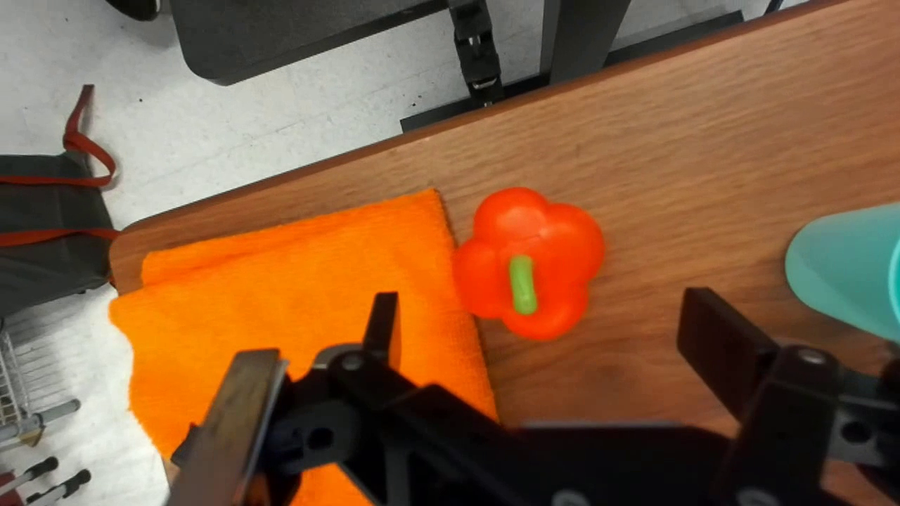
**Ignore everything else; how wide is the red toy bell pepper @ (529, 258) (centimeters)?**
4 centimeters

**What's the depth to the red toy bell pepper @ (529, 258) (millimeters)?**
158 millimeters

